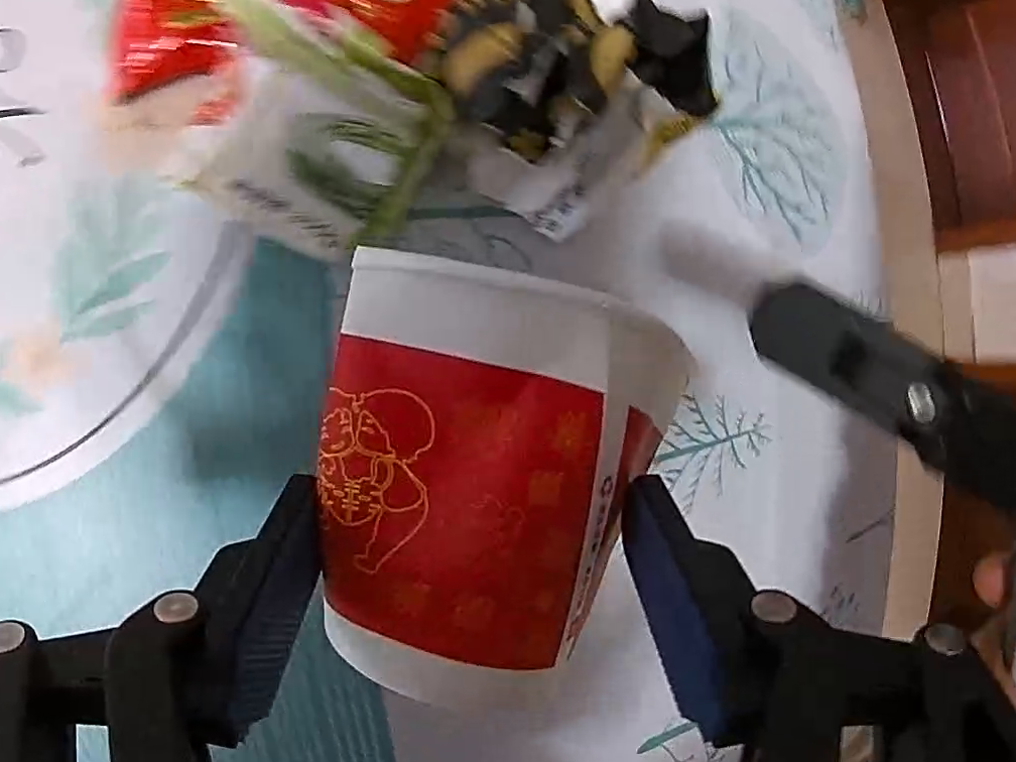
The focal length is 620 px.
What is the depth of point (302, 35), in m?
0.119
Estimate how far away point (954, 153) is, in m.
1.477
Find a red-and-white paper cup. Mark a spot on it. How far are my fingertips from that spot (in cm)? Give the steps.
Where the fingertips would meet: at (480, 479), depth ≈ 13.1 cm
Red-and-white paper cup: at (492, 415), depth ≈ 9.1 cm
Forward = object depth - fingertip depth = 9.1 - 13.1 = -4.0 cm
Right of the fingertips ≈ 0.2 cm
Down from the fingertips ≈ -2.0 cm
Total distance = √(forward² + right² + down²) = √((-4.0)² + 0.2² + (-2.0)²) = 4.5 cm
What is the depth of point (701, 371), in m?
0.188
